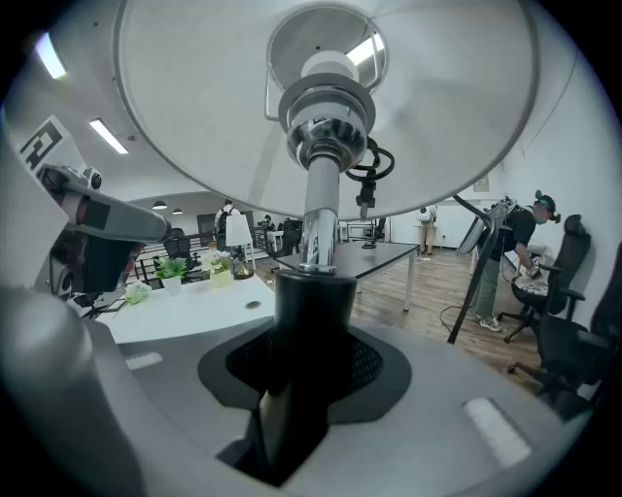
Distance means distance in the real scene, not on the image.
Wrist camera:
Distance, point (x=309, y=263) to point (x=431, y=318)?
1852 mm
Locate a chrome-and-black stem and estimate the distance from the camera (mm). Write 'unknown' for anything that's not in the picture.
(x=308, y=321), 60 mm
